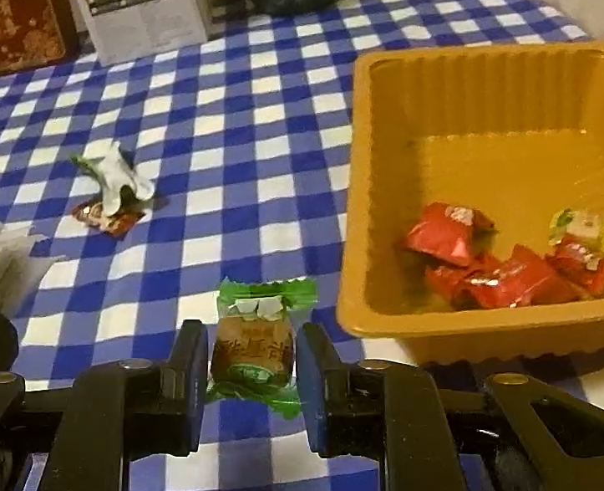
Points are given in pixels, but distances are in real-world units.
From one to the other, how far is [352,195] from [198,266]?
127mm

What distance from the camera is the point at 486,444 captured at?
0.087 m

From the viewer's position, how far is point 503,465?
0.264ft

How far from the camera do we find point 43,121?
0.607m

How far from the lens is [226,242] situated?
42.8 cm

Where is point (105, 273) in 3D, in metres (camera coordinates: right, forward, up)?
(-0.137, 0.423, -0.021)

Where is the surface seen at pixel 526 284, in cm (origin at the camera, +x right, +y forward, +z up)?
(12.0, 31.8, -2.2)

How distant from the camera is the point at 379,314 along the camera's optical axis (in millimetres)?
280

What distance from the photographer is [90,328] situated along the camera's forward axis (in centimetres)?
38.6

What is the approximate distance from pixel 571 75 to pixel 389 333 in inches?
11.48

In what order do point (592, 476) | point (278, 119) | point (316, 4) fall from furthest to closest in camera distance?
point (316, 4), point (278, 119), point (592, 476)

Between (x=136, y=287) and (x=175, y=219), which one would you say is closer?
(x=136, y=287)

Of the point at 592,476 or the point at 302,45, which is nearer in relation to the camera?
the point at 592,476

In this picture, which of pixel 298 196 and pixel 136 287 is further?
pixel 298 196

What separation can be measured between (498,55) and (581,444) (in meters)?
0.414

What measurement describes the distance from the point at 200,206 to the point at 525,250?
0.240 m

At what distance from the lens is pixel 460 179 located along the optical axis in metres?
0.439

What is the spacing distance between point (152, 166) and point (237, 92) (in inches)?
4.93

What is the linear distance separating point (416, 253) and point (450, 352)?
7.5 centimetres

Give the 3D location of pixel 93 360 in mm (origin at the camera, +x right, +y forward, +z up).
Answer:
(-127, 366, -72)

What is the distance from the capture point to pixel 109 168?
48.7 centimetres

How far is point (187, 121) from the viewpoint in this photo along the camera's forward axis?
1.835 feet

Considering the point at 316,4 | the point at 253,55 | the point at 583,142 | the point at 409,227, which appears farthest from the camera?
the point at 316,4
